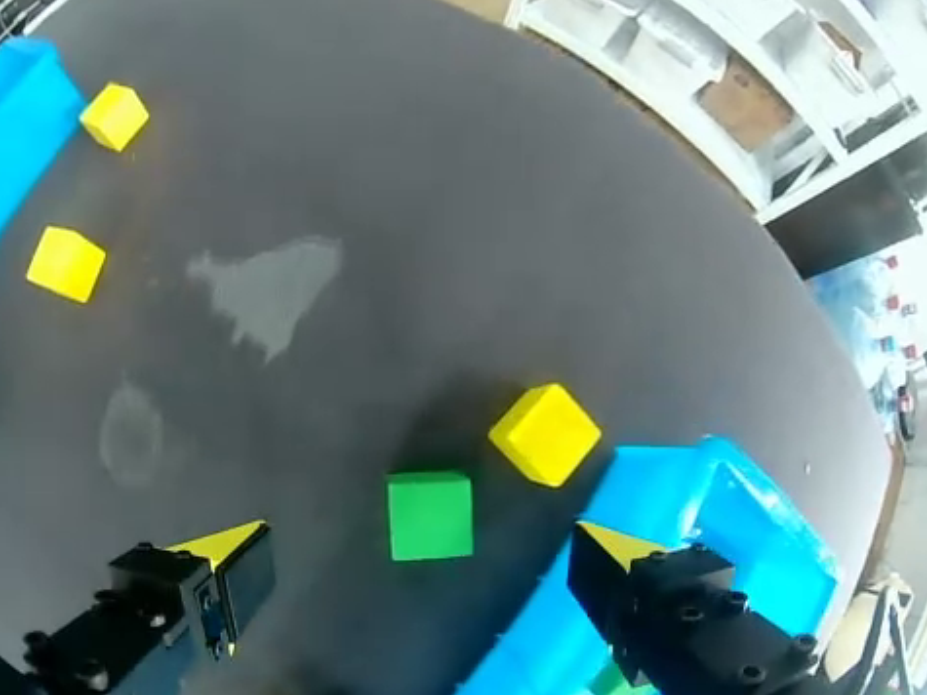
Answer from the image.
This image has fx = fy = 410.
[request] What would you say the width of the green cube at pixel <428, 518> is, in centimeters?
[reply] 2.9
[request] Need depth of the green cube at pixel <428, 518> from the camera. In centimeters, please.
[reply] 13.9
